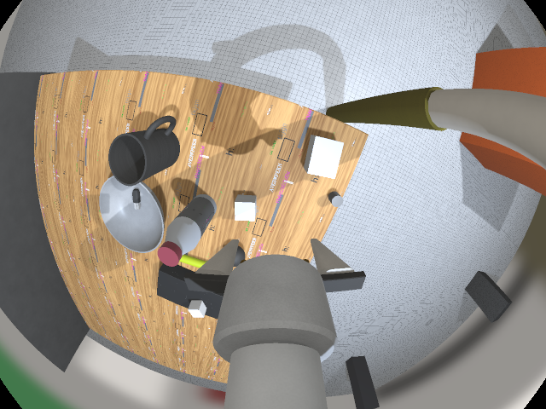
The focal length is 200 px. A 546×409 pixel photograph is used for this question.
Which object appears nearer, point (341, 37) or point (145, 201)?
point (145, 201)

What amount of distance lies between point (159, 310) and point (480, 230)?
2.64 meters

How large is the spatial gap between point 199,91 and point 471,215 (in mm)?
2177

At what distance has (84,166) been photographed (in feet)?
1.06

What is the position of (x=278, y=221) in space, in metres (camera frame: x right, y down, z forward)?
(0.010, 0.033, 0.375)

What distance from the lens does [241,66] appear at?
866 millimetres

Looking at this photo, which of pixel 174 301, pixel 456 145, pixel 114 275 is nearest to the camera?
pixel 174 301

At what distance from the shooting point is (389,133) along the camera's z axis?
3.256ft

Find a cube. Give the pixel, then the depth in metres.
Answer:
(245, 208), 0.328 metres

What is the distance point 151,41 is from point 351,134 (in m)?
1.28

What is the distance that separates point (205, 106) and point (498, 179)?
8.095ft

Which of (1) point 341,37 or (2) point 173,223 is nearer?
(2) point 173,223

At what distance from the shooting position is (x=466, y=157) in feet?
3.33

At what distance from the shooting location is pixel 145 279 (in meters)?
0.45

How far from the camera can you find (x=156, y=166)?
0.25m

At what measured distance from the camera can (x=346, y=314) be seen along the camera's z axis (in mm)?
1598

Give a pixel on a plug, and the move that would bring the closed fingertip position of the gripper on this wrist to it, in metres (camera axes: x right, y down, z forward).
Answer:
[136,198], offset (-0.272, -0.042, 0.171)

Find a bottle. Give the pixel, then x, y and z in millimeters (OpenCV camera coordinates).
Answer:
[187, 229], at (-114, 33, 249)

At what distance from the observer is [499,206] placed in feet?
3.88

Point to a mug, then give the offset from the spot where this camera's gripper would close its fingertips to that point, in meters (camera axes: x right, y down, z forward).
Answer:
[153,148], offset (-0.165, -0.108, 0.071)

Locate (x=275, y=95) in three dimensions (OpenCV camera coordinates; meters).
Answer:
(0.015, -0.562, 0.930)

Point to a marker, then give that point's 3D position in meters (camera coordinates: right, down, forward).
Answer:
(192, 261), at (-0.172, 0.121, 0.394)

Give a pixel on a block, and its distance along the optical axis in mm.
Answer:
(322, 157), 290 mm
